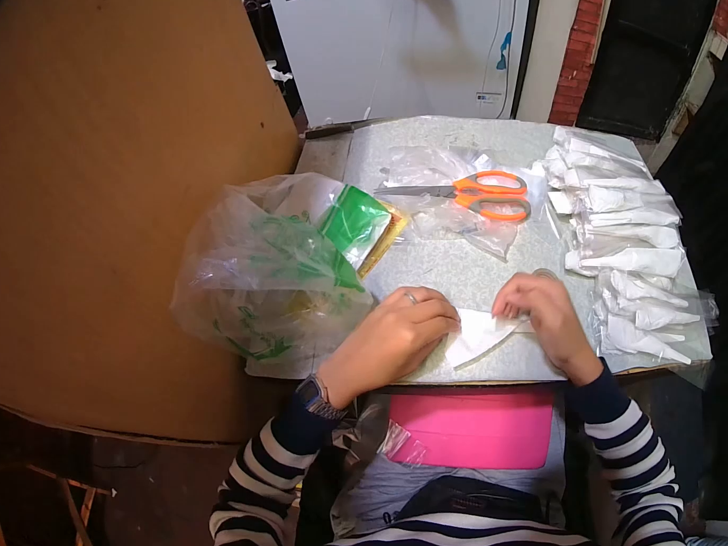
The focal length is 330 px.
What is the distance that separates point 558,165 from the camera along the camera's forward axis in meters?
0.37

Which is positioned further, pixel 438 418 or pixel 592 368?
pixel 438 418

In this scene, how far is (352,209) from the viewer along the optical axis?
0.41m

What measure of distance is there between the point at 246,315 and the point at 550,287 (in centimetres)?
28.9

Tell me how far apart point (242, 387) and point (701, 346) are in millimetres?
611

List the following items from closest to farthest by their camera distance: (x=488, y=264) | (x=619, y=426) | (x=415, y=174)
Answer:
1. (x=619, y=426)
2. (x=488, y=264)
3. (x=415, y=174)

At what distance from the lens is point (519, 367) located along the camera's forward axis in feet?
1.00

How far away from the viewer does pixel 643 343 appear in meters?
0.27

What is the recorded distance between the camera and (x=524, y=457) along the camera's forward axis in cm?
37.1

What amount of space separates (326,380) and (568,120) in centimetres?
114.6

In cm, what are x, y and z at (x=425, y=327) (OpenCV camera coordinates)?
(5.4, 4.8, 28.3)

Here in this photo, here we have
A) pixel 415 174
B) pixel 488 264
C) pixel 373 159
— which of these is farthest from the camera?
pixel 373 159

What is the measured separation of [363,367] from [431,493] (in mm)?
251

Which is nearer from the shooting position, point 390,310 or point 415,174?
point 390,310

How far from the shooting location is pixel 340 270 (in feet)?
0.97

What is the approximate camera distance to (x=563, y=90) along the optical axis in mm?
786

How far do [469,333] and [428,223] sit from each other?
0.512 ft

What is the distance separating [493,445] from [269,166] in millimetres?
514

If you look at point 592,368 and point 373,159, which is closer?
point 592,368

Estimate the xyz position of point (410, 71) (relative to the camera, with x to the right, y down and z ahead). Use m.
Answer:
(0.157, -0.804, 1.107)

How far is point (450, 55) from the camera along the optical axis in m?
0.97

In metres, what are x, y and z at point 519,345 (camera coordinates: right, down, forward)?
(0.168, 0.079, 0.319)

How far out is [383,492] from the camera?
15.28 inches
